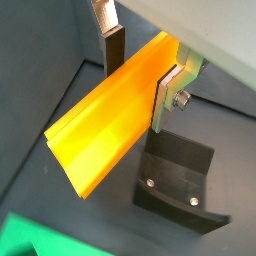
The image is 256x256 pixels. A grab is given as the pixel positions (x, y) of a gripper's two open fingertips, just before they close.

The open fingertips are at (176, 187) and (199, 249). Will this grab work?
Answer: Yes

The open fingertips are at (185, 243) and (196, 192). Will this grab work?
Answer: Yes

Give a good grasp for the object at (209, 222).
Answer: [[159, 187], [176, 232]]

